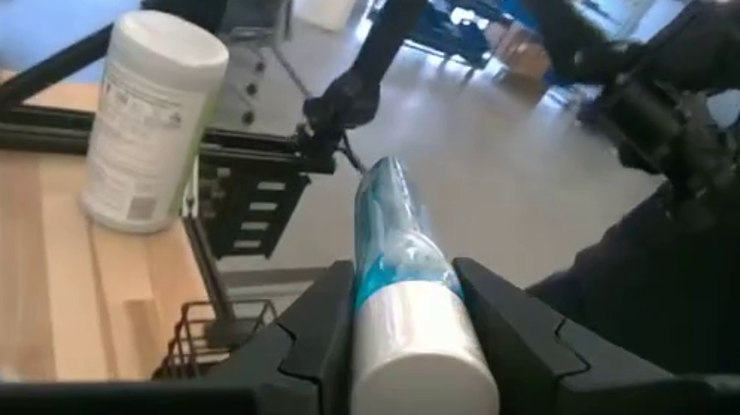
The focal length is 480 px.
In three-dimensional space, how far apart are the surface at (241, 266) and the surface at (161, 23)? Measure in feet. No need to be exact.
Roughly 5 ft in a straight line.
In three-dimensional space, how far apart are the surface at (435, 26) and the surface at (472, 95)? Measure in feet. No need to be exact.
Roughly 3 ft in a straight line.
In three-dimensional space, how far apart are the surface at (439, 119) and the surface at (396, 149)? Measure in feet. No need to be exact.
Roughly 3 ft in a straight line.
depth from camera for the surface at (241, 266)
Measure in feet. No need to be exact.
Maybe 6 ft.
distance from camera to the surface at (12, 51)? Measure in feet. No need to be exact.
The depth is 7 ft.
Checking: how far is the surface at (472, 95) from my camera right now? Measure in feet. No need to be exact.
I'd say 17 ft.
